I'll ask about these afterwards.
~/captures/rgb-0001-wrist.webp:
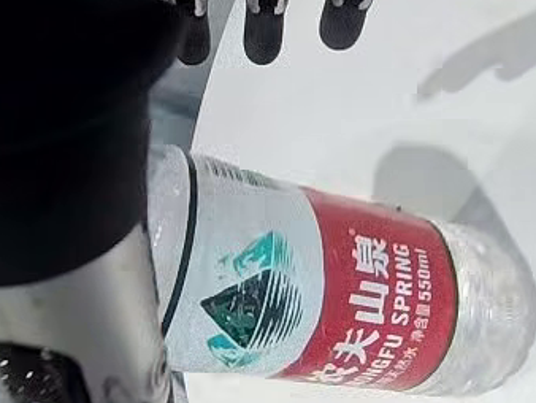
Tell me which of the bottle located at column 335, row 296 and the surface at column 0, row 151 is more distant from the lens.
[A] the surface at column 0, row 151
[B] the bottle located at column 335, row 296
B
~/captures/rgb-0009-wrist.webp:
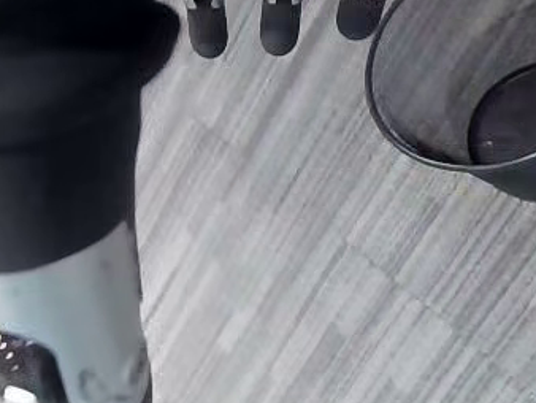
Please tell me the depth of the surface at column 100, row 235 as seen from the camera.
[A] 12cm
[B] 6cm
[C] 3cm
B
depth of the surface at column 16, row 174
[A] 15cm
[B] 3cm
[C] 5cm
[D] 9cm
C
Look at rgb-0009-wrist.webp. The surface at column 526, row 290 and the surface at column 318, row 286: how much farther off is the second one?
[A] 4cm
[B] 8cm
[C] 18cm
C
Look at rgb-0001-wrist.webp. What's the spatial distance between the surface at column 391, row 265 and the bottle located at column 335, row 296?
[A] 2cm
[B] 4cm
A
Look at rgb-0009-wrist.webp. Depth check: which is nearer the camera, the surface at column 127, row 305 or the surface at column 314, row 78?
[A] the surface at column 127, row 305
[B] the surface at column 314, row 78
A
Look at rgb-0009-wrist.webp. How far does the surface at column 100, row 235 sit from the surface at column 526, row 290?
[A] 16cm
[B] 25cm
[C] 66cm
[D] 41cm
C
